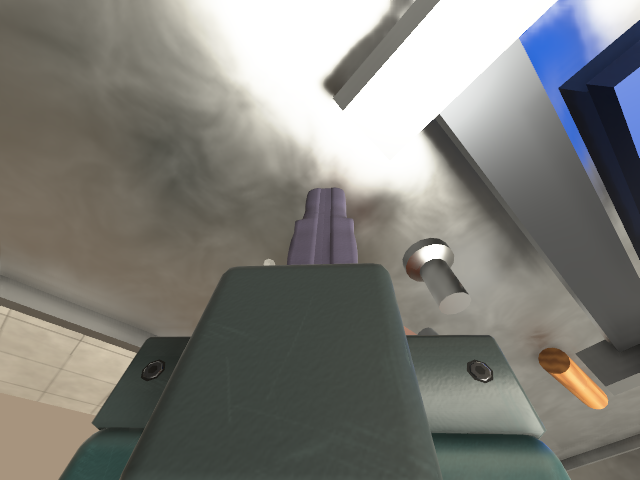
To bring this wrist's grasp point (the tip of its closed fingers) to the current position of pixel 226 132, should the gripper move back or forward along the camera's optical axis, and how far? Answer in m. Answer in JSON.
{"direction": "forward", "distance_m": 0.038}

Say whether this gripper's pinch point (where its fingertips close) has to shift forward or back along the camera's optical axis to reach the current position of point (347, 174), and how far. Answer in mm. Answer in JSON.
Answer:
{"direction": "forward", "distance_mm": 64}

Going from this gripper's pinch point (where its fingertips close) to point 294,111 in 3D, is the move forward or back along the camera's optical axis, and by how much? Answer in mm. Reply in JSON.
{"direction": "forward", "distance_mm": 34}

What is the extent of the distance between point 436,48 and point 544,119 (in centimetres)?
7.9

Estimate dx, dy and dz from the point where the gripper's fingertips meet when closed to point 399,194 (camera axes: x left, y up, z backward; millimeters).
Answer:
(-66, 17, -78)

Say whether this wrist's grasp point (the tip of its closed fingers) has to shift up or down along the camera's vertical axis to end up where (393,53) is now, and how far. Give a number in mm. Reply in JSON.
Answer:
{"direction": "up", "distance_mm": 44}

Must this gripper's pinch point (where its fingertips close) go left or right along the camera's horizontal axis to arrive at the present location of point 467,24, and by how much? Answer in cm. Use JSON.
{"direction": "right", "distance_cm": 4.8}

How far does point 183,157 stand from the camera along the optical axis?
213 mm

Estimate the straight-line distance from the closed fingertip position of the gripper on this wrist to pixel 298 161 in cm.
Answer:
7.0

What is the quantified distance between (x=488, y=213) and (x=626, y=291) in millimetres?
114

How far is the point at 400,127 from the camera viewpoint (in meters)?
0.115

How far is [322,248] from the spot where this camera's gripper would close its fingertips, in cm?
6.2

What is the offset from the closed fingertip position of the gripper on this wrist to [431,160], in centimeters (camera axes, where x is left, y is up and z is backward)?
(-8.8, 4.2, -6.2)

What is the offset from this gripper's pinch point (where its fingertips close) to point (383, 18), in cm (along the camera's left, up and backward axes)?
(-3.6, 11.5, -0.7)

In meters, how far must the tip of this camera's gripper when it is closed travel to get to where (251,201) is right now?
0.095

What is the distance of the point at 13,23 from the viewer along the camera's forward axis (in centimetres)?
16.3

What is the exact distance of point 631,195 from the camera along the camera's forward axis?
0.158 meters

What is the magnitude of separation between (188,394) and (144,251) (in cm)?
27.0

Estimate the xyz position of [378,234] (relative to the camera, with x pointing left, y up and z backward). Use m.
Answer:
(-0.056, 0.005, -0.267)

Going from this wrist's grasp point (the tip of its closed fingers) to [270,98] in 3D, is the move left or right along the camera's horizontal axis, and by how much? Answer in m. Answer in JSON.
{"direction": "left", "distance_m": 0.039}
